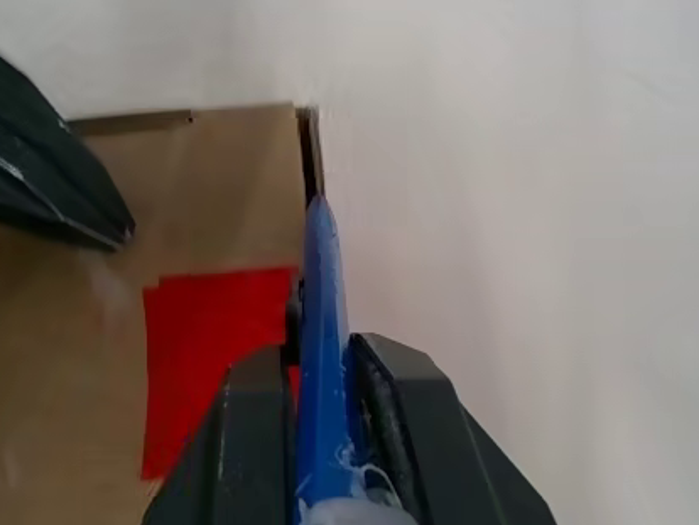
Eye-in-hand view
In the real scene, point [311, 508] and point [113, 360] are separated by 0.09 metres, point to point.
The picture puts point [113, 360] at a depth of 0.14 metres.
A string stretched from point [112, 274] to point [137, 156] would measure 0.03 metres.
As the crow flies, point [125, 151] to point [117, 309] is 0.04 metres.
